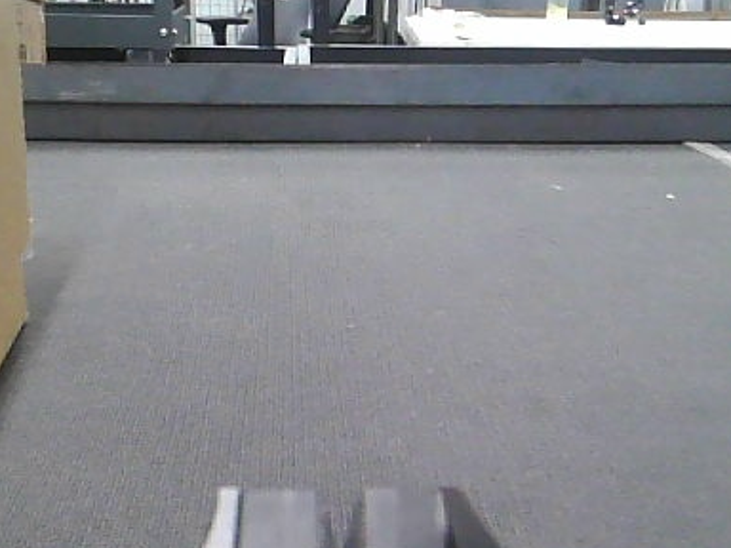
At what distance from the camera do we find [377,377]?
49.4 centimetres

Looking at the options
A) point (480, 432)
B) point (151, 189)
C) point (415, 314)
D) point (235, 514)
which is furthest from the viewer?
point (151, 189)

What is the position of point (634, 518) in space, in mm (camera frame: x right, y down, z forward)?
(109, 99, 384)

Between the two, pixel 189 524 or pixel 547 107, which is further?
pixel 547 107

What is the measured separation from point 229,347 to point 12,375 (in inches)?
4.55

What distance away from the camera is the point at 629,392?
0.485 metres

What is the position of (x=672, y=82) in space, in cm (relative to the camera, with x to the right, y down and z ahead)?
(31.5, -19.7, 99.0)

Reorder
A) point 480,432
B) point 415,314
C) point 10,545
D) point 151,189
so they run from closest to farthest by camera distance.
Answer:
point 10,545 < point 480,432 < point 415,314 < point 151,189

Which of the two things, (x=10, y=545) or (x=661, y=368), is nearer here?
(x=10, y=545)

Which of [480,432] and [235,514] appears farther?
[480,432]

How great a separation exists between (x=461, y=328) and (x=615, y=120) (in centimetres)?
52.4

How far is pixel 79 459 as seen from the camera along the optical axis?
16.28 inches

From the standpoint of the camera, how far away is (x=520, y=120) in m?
0.992

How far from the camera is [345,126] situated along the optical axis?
3.214ft

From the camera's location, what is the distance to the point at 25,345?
1.711ft

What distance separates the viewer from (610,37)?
2.264 m

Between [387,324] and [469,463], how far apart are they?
0.508ft

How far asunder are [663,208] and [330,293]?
12.90 inches

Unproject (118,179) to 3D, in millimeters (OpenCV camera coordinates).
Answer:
(-221, -85, 840)

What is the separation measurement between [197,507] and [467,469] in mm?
119

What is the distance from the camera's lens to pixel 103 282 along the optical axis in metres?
0.613

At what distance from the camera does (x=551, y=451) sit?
1.407ft

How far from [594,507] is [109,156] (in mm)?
654
